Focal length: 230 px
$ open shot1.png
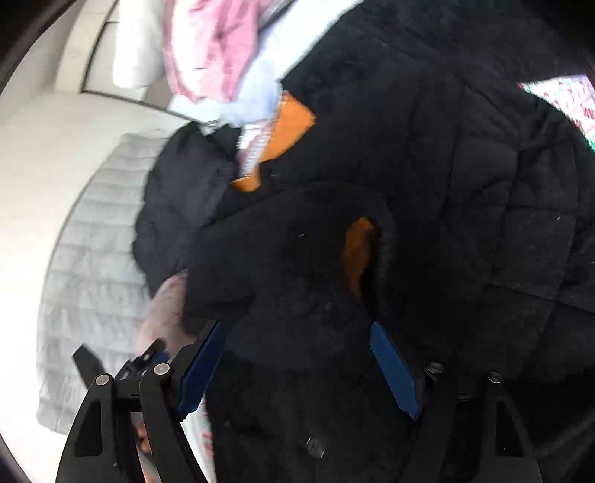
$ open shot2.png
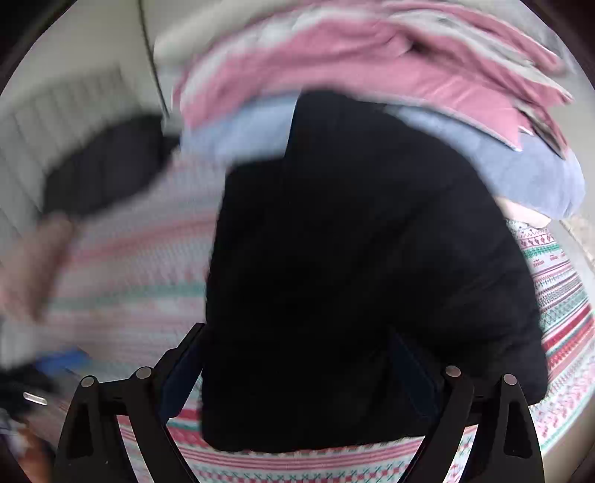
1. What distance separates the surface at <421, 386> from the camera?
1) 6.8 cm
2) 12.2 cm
1) 6.8 cm
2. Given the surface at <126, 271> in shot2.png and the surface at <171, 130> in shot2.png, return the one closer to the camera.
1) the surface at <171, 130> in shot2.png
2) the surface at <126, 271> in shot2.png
2) the surface at <126, 271> in shot2.png
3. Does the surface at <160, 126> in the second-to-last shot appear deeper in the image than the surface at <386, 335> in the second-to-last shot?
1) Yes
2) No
1) Yes
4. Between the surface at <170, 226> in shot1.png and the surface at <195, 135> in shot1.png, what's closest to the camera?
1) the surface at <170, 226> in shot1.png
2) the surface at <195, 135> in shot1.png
2) the surface at <195, 135> in shot1.png
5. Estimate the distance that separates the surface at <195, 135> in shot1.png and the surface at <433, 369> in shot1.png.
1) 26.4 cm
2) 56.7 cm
2) 56.7 cm
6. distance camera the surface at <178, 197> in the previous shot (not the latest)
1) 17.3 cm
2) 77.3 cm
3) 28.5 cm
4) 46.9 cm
4) 46.9 cm
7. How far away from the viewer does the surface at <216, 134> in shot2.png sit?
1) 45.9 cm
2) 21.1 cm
1) 45.9 cm
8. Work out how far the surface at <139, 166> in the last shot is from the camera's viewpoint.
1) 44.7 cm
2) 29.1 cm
1) 44.7 cm
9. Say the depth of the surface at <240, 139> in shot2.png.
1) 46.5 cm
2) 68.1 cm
1) 46.5 cm
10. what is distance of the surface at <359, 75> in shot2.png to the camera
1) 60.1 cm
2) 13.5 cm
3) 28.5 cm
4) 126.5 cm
3) 28.5 cm
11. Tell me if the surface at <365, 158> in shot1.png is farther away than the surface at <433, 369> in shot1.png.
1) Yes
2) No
1) Yes
